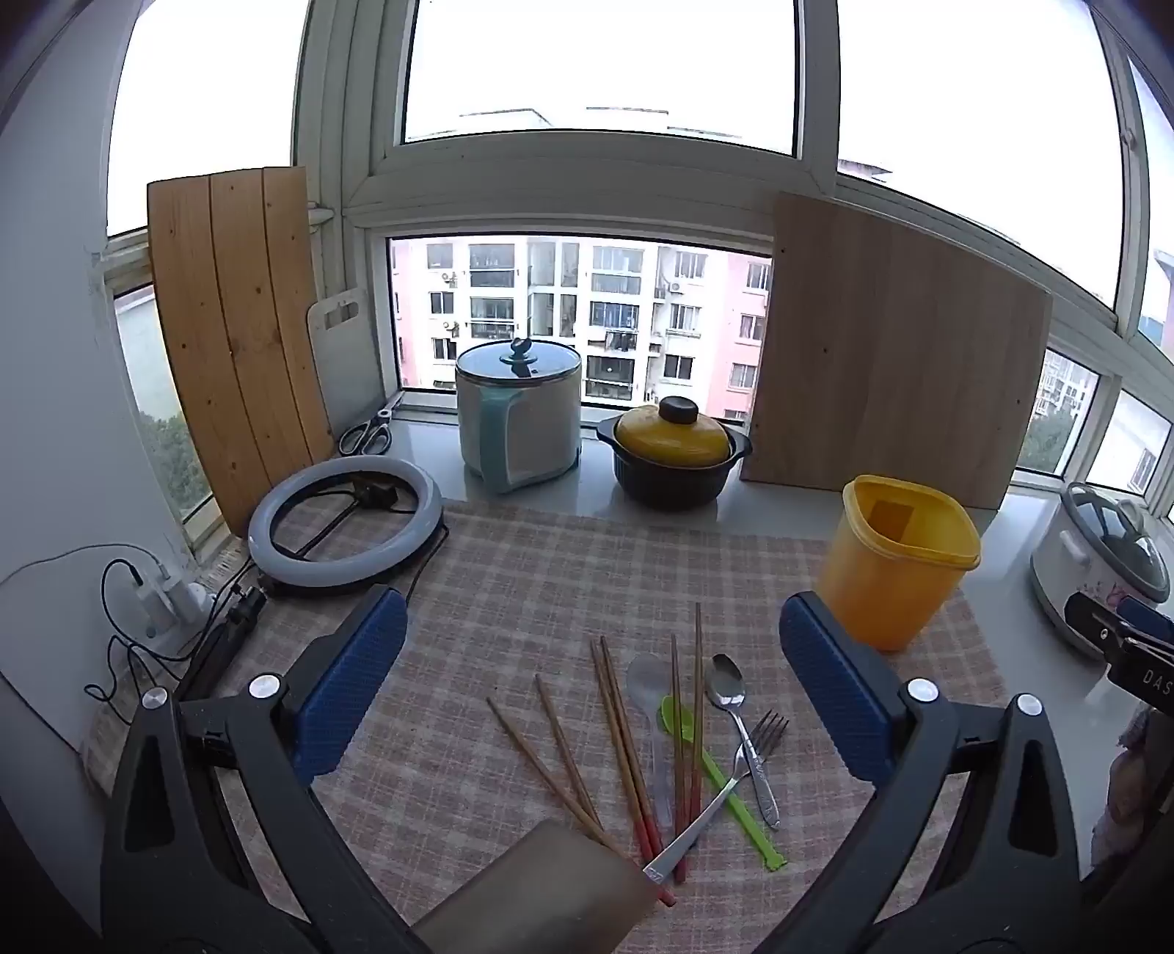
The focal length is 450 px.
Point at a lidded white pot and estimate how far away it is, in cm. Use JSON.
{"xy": [518, 412], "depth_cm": 51.8}
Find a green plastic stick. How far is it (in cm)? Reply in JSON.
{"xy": [750, 825], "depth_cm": 23.2}
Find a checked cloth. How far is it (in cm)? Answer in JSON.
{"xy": [514, 588], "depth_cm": 43.9}
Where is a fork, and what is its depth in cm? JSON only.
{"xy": [767, 734], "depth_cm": 29.9}
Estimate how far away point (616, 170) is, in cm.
50.8
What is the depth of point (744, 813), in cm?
24.2
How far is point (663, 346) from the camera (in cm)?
70.4
